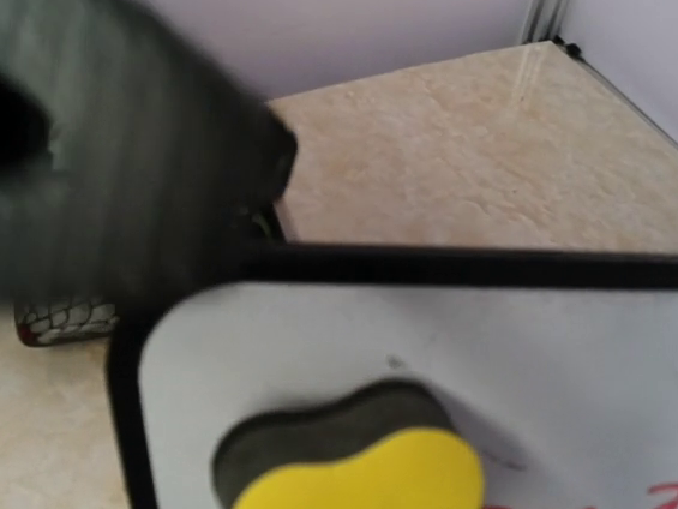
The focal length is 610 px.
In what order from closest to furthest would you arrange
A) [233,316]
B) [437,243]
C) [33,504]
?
1. [233,316]
2. [33,504]
3. [437,243]

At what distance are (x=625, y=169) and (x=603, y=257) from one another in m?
0.520

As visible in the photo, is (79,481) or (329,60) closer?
(79,481)

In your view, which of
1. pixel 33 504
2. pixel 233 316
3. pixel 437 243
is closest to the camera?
pixel 233 316

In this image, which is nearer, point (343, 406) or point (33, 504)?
point (343, 406)

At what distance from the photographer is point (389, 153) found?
0.542 meters

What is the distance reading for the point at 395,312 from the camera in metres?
0.097

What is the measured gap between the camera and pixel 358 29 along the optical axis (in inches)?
24.65

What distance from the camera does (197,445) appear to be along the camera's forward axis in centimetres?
10.4

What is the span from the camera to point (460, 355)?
0.101 meters

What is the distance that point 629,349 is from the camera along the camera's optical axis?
10.4 cm

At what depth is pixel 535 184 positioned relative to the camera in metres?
0.531

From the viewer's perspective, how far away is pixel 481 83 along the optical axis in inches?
24.59

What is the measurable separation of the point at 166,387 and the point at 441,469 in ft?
0.156

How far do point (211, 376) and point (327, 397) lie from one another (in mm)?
20

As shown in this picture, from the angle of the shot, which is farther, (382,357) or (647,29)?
(647,29)

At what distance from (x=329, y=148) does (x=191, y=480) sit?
45.4 centimetres

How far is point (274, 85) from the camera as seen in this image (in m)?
0.629

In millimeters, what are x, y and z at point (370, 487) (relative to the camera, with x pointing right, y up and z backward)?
(4, -31, -78)

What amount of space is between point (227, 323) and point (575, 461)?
74 millimetres

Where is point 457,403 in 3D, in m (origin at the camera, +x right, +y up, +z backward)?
(0.021, -0.026, -0.105)

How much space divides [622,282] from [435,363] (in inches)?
1.37

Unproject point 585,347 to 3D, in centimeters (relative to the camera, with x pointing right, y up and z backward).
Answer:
(4.3, -1.6, -10.3)
